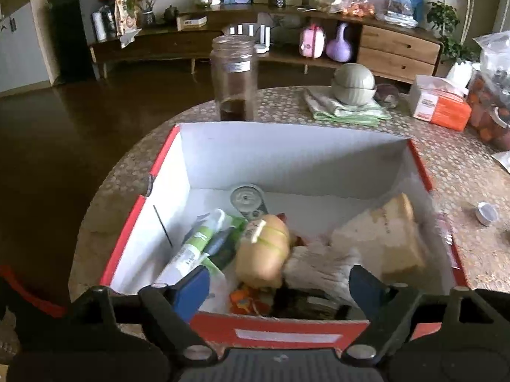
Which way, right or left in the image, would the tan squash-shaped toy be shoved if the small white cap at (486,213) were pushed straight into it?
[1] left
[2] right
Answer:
[1]
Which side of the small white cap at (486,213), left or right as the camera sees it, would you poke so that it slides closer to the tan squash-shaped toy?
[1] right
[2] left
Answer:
[1]
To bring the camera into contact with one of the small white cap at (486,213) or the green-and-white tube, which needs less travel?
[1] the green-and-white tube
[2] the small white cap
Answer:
[1]
